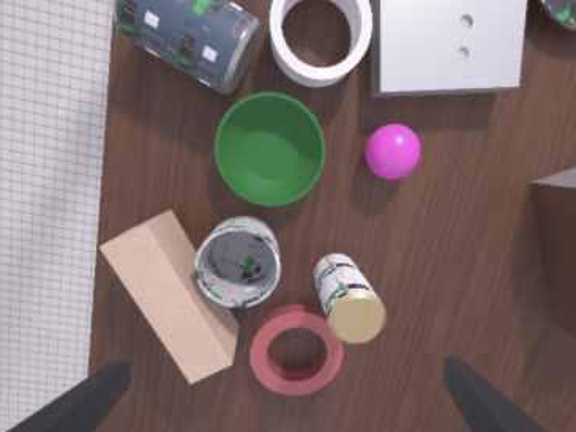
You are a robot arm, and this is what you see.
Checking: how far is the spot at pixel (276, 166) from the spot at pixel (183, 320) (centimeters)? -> 19.3 centimeters
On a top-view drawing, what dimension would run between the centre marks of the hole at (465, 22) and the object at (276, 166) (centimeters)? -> 23.0 centimeters
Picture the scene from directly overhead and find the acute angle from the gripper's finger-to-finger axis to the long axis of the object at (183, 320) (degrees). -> 66°
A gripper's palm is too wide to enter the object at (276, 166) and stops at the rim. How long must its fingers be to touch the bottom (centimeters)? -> 3.0 centimeters
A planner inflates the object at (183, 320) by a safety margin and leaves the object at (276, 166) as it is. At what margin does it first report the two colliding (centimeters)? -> 7.4 centimeters
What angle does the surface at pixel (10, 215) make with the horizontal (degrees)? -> 0°
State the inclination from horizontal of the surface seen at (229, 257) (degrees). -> 0°
